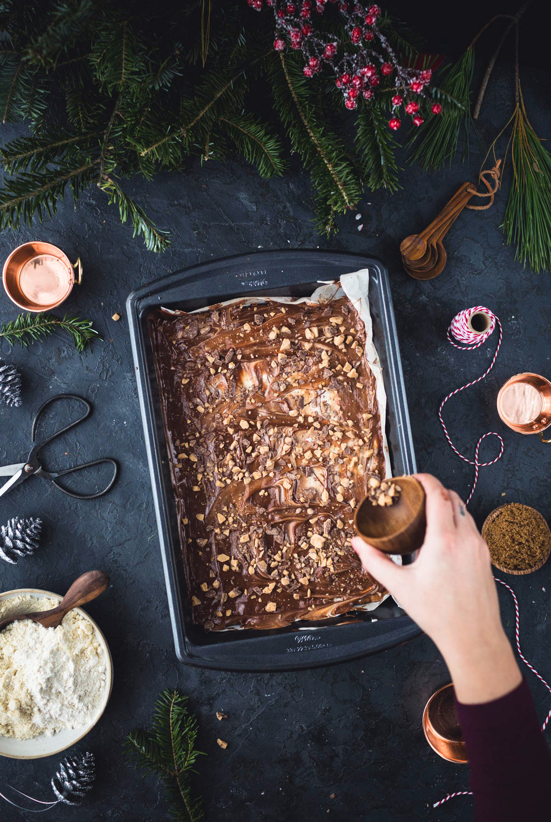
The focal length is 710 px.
bigger (the wooden measuring spoon set or the metal baking sheet pan): metal baking sheet pan
true width of the metal baking sheet pan (centimeters): 24.1
Distance (the wooden measuring spoon set at [431, 238], the metal baking sheet pan at [400, 446]) (centimeters): 21.5
